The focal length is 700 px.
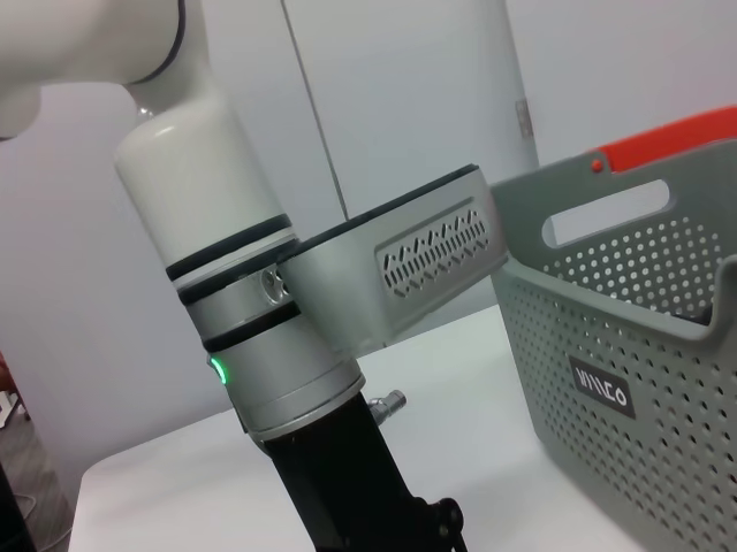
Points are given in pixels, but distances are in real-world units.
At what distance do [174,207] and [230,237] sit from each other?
0.098ft

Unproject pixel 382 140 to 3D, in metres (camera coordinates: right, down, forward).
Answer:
(0.008, -0.167, 0.850)

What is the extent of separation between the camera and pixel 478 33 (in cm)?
83.3

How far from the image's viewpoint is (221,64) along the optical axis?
792 mm

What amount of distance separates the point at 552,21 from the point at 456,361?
38.9cm

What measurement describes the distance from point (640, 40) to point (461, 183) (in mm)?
576

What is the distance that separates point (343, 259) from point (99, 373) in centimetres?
61.9

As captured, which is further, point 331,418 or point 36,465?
point 36,465

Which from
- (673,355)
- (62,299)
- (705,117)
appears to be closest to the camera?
(673,355)

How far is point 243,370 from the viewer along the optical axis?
33.5 cm

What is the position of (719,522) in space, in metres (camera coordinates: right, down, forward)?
(0.153, 0.110, 0.314)

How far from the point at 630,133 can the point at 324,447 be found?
2.125 feet

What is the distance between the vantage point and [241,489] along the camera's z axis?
63.3 cm

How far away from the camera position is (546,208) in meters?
0.54

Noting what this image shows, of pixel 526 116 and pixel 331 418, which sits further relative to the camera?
pixel 526 116

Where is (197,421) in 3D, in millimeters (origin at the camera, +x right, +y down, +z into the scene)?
(-219, 177, 859)

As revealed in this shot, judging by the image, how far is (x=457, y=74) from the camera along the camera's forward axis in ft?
2.76

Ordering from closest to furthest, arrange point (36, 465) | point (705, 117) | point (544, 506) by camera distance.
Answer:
point (544, 506)
point (705, 117)
point (36, 465)

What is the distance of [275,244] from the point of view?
13.43 inches

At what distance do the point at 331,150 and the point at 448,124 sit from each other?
0.15 meters

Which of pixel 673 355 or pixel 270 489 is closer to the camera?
pixel 673 355

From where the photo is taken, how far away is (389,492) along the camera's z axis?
344 millimetres

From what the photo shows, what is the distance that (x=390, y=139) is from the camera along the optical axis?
0.85m
